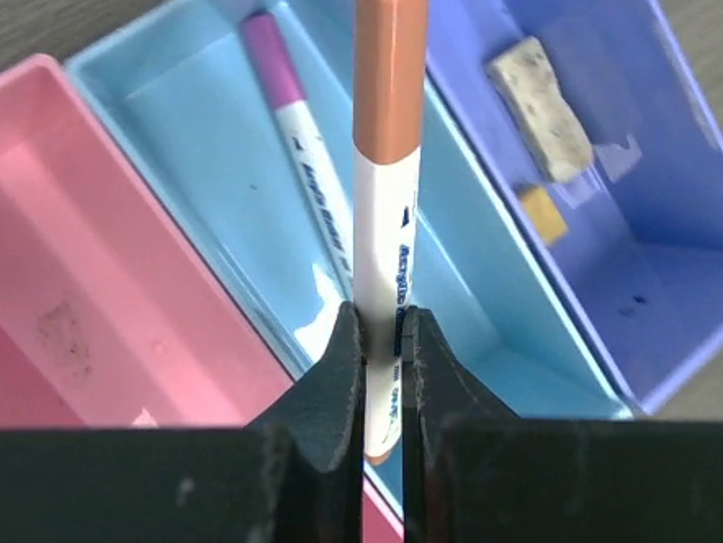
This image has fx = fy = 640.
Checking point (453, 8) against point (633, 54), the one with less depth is point (633, 54).
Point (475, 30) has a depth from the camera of 23.7 cm.
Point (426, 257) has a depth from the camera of 24.5 cm.
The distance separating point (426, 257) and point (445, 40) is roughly 8.2 cm.
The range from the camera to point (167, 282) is 22.6 cm.
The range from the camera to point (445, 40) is 23.6 cm.
